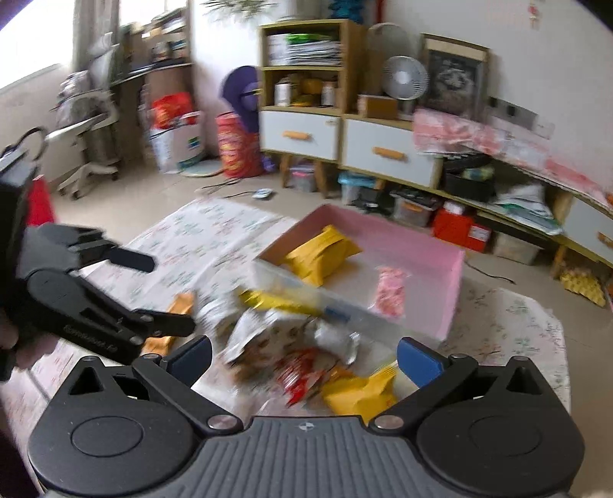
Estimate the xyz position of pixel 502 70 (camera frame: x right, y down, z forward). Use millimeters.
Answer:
(784, -809, 721)

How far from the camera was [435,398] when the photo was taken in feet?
0.20

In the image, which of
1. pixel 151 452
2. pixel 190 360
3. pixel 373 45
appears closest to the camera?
pixel 151 452

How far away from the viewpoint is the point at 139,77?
139.4cm

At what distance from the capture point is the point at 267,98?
1.08m

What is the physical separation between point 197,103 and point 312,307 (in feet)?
6.04

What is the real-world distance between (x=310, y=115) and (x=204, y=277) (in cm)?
89.0

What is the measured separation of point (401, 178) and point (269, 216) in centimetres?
67.7

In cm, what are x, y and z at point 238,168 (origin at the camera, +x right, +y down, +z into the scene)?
(-36.7, -54.7, 141.8)

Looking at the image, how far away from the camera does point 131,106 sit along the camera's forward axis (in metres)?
1.59

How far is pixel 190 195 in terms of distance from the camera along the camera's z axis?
1.34m

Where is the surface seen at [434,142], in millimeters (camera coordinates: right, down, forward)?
(440, -446, 843)

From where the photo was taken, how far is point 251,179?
4.709 feet

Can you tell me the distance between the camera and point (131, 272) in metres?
0.41

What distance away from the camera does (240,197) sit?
4.227 ft

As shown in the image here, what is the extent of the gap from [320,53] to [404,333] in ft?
3.36

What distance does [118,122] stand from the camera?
168.6 centimetres

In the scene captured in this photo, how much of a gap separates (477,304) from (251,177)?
52.32 inches

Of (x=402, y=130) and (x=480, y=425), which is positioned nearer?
(x=480, y=425)

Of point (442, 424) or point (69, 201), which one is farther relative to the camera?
point (69, 201)

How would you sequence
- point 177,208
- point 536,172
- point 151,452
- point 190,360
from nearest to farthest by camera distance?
point 151,452 < point 190,360 < point 536,172 < point 177,208

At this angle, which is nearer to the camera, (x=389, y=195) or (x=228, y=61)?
(x=389, y=195)

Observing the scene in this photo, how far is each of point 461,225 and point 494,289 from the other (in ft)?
2.25
